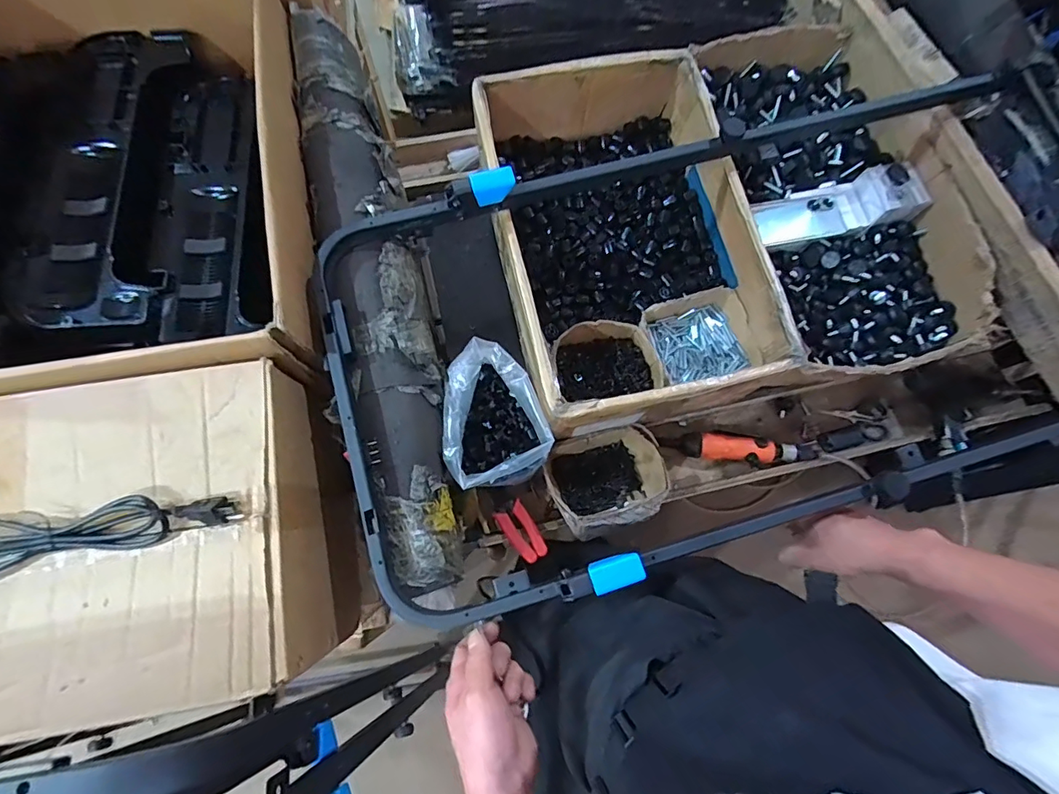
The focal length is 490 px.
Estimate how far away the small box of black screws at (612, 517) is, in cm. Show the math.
Edge pixels: (551, 499), (664, 459)
Physical span ≈ 17.9 cm
Span in pixels = √((664 - 551)² + (499 - 459)²) = 120 px
Distance from the camera = focal length · physical span / span in pixels = 490 · 17.9 / 120 = 73.1 cm
